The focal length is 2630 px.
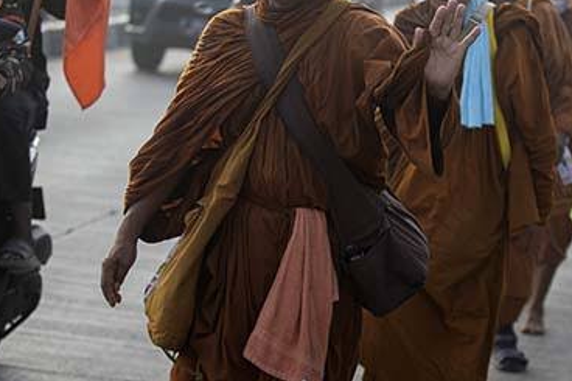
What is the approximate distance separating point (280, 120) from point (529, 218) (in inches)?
97.3

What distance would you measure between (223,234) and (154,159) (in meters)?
0.26

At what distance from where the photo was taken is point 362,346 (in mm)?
9097

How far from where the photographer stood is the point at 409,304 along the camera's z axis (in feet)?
29.3

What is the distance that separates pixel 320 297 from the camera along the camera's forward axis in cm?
668

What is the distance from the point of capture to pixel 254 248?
670cm

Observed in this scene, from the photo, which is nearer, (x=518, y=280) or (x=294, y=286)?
(x=294, y=286)

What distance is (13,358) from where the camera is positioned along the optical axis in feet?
34.0

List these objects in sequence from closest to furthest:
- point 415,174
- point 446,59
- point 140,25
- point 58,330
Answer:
1. point 446,59
2. point 415,174
3. point 58,330
4. point 140,25

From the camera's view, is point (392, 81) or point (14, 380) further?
point (14, 380)

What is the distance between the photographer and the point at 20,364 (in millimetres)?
10216

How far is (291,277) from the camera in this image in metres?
6.63

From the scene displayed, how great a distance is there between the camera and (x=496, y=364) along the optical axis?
451 inches

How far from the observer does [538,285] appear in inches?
502

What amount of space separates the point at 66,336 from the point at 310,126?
466 centimetres

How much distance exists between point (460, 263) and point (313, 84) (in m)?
2.35

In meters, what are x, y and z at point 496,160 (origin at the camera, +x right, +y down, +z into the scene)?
(0.72, -0.10, 8.98)

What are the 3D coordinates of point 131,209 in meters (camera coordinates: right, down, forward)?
(-0.40, 0.05, 6.87)

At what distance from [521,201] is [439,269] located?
39 centimetres

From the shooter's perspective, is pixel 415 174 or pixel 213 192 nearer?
pixel 213 192

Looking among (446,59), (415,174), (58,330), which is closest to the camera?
(446,59)

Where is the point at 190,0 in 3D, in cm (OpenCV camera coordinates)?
(-106, -210, 2910)

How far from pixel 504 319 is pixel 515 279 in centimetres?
41
